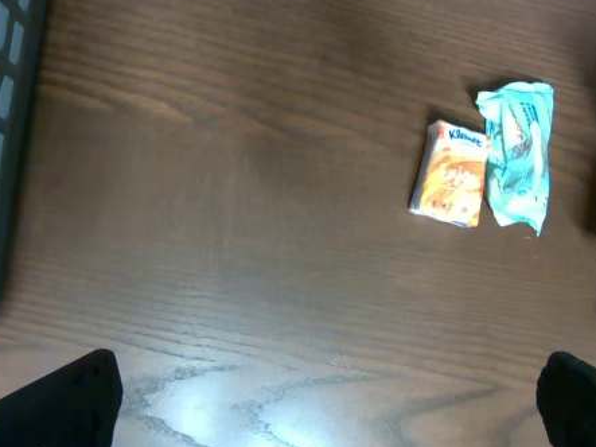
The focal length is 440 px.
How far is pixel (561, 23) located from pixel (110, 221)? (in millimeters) approximately 419 millimeters
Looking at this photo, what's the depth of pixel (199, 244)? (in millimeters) approximately 342 millimeters
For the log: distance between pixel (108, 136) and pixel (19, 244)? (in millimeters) approximately 102 millimeters
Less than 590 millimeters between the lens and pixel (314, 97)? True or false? true
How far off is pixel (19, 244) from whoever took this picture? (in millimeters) approximately 334 millimeters
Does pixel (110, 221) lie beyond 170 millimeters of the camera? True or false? true
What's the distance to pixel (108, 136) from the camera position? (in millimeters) approximately 342 millimeters
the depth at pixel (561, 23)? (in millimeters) approximately 374 millimeters
